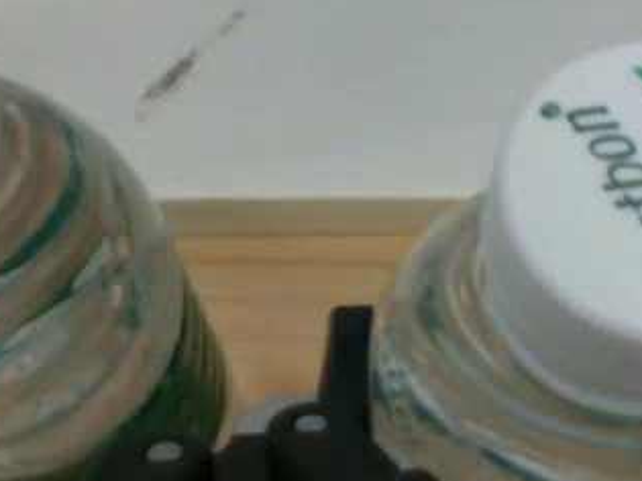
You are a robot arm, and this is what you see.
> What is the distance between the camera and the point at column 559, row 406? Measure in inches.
5.5 inches.
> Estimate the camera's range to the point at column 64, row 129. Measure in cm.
18.8 centimeters.
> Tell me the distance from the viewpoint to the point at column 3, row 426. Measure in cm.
19.9 centimeters.
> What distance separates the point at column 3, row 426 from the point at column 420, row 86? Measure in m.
0.193 meters.
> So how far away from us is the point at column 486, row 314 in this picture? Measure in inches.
5.5 inches.
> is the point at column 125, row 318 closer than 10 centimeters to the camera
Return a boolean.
False
